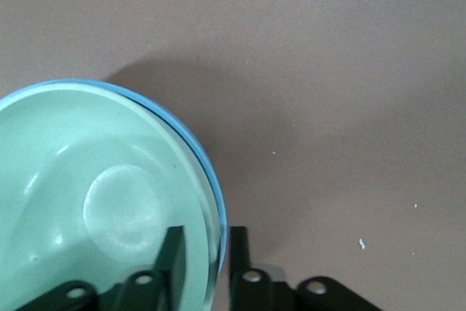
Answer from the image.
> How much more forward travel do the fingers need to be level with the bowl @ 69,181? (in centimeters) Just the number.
4.3
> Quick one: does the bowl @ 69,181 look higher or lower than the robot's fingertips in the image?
higher
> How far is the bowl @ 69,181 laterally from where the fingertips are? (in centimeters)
left 7.7
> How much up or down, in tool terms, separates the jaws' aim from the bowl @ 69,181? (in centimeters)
up 1.6
